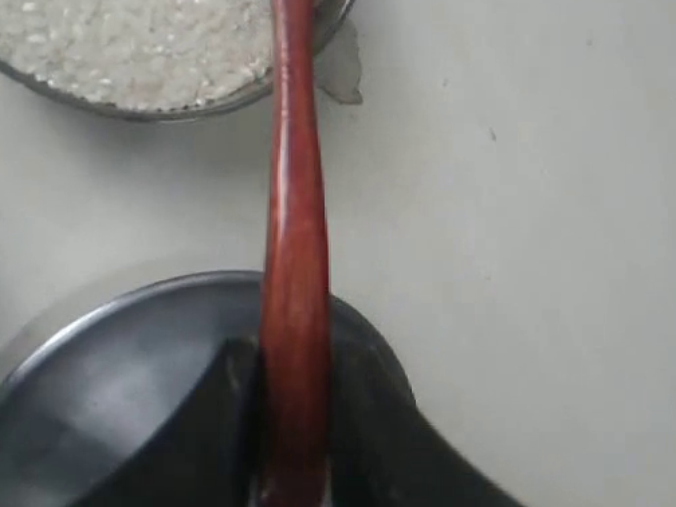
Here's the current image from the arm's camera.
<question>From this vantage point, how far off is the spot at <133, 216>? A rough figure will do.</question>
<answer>roughly 245 millimetres</answer>
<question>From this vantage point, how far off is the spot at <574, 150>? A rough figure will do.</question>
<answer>roughly 344 millimetres</answer>
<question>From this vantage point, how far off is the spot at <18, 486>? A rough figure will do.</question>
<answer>roughly 243 millimetres</answer>
